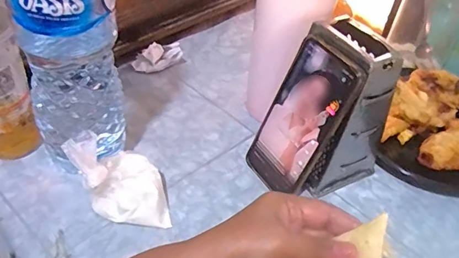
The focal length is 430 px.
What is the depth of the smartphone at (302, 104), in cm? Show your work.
Edges: (339, 50), (270, 189)
Actual size across the line of sight ≈ 15.9 cm
Apparent size = √((339 - 270)² + (189 - 50)²) = 155 px
Distance from the camera = focal length × actual size / apparent size = 430 × 15.9 / 155 = 44.1 cm
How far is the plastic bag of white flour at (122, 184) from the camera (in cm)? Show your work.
Edges: (61, 148), (167, 199)
Actual size across the line of sight ≈ 11.5 cm
Apparent size = √((167 - 61)² + (199 - 148)²) = 118 px
Distance from the camera = focal length × actual size / apparent size = 430 × 11.5 / 118 = 41.9 cm
